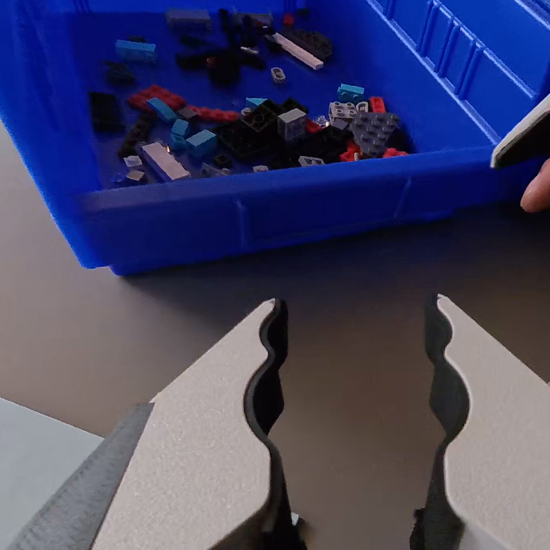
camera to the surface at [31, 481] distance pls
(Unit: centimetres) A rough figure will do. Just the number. 17
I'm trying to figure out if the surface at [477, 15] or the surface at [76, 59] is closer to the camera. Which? surface at [477, 15]
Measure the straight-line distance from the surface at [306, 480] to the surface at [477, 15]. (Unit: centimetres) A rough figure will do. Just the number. 24
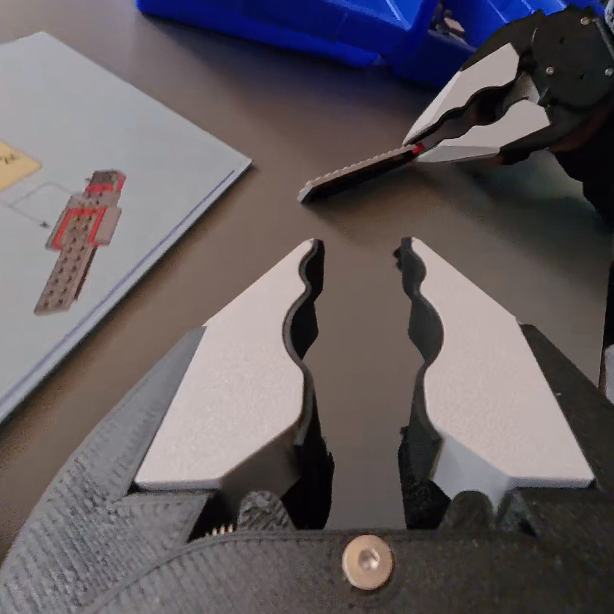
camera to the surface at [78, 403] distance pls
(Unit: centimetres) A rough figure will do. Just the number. 16
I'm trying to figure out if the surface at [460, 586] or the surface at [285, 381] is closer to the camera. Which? surface at [460, 586]
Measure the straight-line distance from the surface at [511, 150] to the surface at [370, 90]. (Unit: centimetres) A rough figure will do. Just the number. 14
